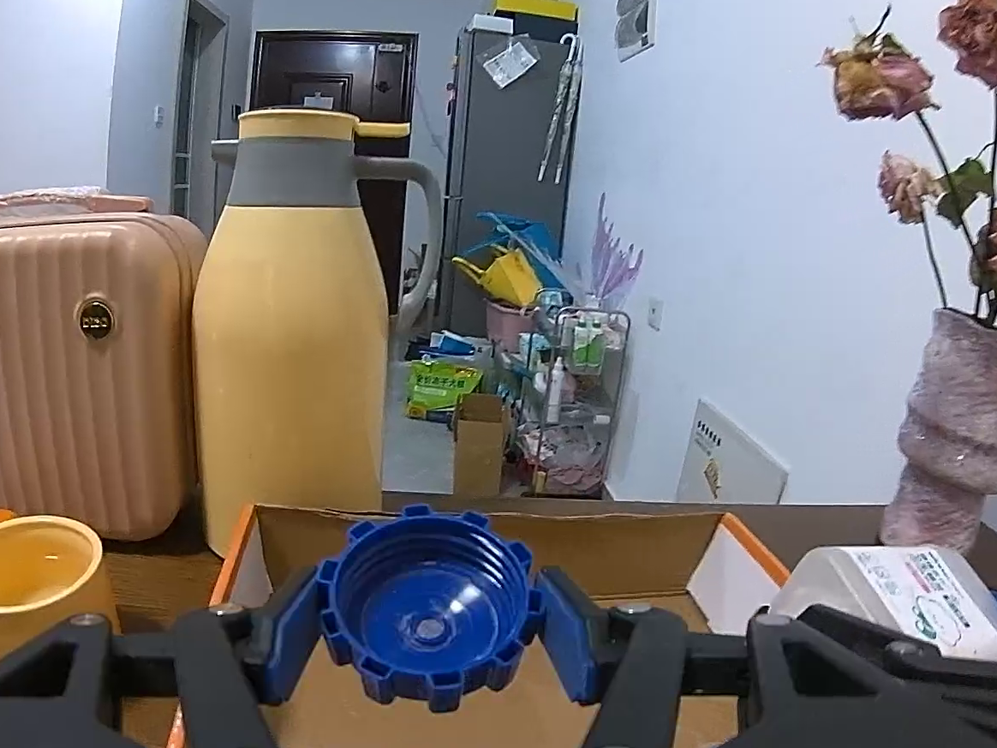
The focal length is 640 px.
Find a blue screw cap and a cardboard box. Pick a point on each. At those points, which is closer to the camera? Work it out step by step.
Blue screw cap: pixel (426, 607), depth ~ 14.9 cm
Cardboard box: pixel (607, 529), depth ~ 42.1 cm
Depths: 14.9 < 42.1
Answer: blue screw cap
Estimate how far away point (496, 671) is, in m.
0.126
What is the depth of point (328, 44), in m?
4.036
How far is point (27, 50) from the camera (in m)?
2.005
